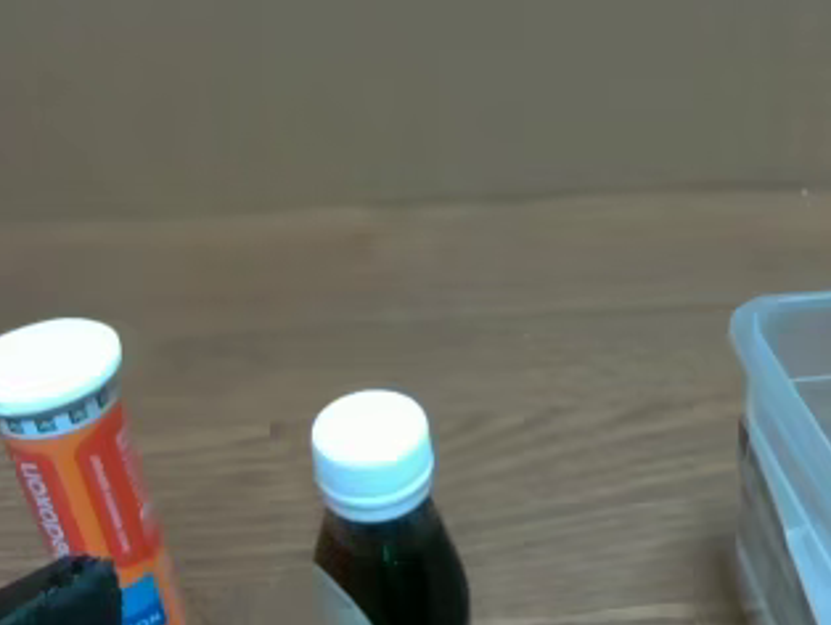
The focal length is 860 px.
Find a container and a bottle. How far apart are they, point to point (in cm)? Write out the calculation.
Container: pixel (38, 380), depth ≈ 19.5 cm
Bottle: pixel (393, 576), depth ≈ 22.0 cm
Gap across the image ≈ 9.3 cm
Depth gap = 22.0 - 19.5 = 2.5 cm
Distance = √(gap across the image² + depth gap²) = √(9.3² + 2.5²) = 9.6 cm
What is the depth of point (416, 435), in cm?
21.4
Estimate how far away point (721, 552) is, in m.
0.326
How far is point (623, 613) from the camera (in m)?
0.302
